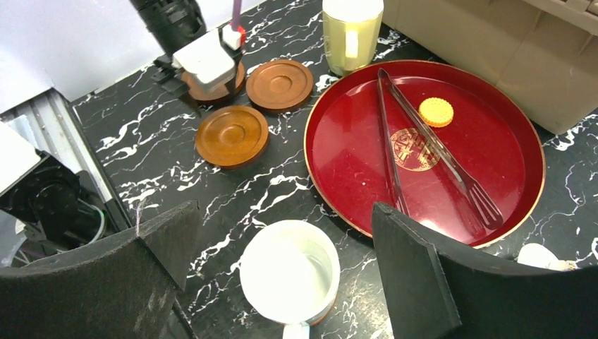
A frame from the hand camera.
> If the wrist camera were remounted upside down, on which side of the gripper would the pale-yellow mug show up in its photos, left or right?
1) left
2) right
1
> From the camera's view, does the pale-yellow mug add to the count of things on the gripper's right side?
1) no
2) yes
2
